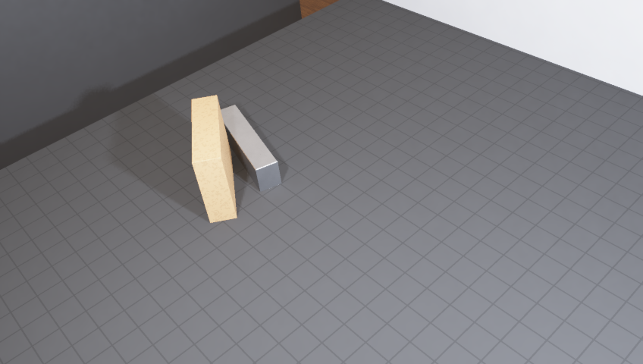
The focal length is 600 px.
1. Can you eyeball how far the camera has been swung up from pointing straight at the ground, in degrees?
48
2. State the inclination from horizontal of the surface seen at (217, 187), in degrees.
90
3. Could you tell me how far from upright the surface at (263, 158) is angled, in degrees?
90
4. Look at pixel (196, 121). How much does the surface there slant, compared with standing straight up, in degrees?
90
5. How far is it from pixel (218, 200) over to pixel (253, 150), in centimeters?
10.3
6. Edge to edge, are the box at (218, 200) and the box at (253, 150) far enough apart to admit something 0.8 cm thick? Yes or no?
No
